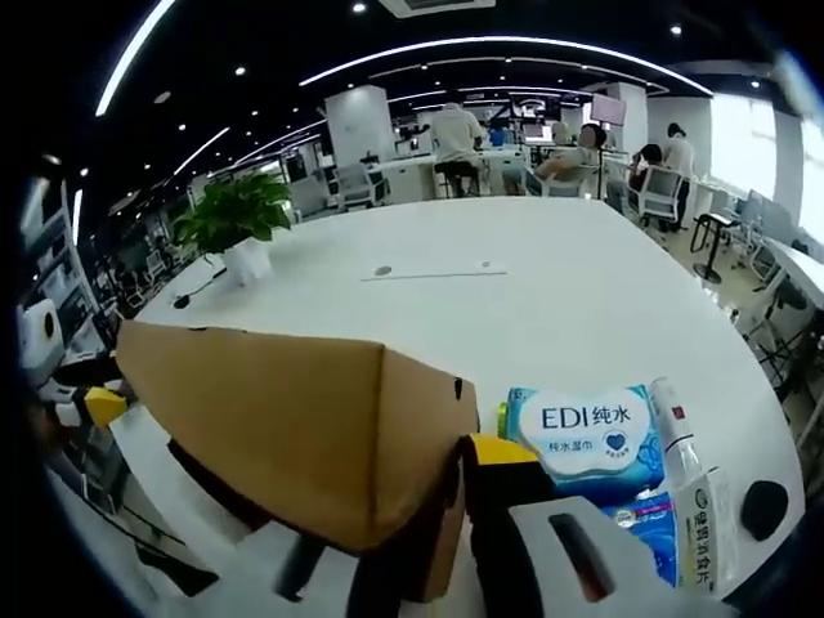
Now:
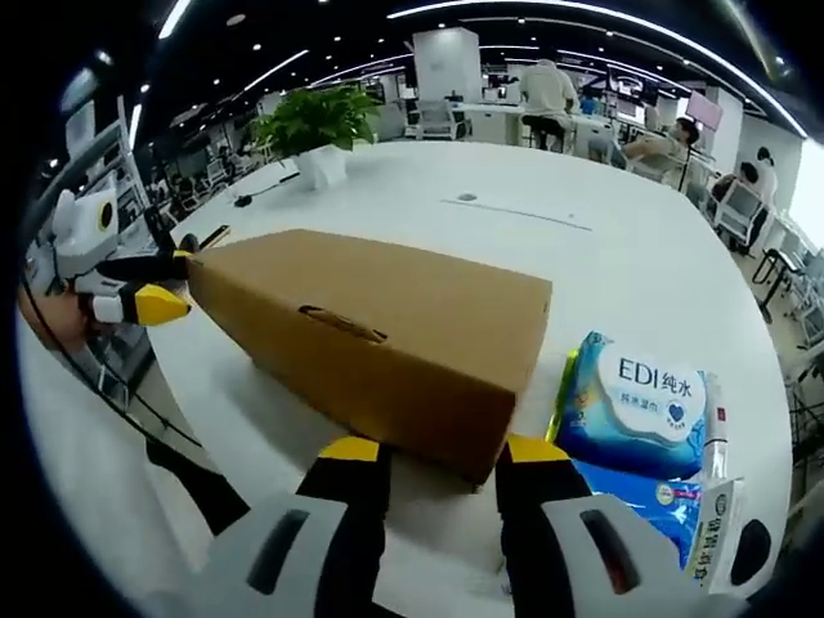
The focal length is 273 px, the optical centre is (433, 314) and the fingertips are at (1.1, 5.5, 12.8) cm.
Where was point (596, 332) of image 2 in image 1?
[517, 387]
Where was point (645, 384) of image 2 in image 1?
[574, 426]
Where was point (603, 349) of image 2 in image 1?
[524, 404]
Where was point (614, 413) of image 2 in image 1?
[546, 464]
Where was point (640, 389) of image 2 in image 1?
[569, 433]
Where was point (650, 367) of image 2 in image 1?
[577, 408]
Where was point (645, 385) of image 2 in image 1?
[574, 427]
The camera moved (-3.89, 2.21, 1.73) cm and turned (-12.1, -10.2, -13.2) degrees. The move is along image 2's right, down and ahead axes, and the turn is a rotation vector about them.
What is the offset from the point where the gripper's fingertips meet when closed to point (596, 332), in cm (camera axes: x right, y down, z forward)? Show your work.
In image 1: (517, 387)
Lens distortion: too large to triangulate
Depth by eye ≈ 20.5 cm
Right of the camera ≈ 14.1 cm
Down from the camera ≈ 1.6 cm
From the fingertips = (right, down, depth) - fingertips = (14.1, 1.6, 20.5) - (1.1, 5.5, 12.8) = (13.0, -3.9, 7.7) cm
Between the fingers? no
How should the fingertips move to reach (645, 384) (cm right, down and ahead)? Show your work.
In image 1: (574, 426)
Lens distortion: too large to triangulate
Depth by eye ≈ 15.1 cm
Right of the camera ≈ 15.7 cm
Down from the camera ≈ 5.2 cm
From the fingertips = (right, down, depth) - fingertips = (15.7, 5.2, 15.1) - (1.1, 5.5, 12.8) = (14.6, -0.3, 2.3) cm
Between the fingers? no
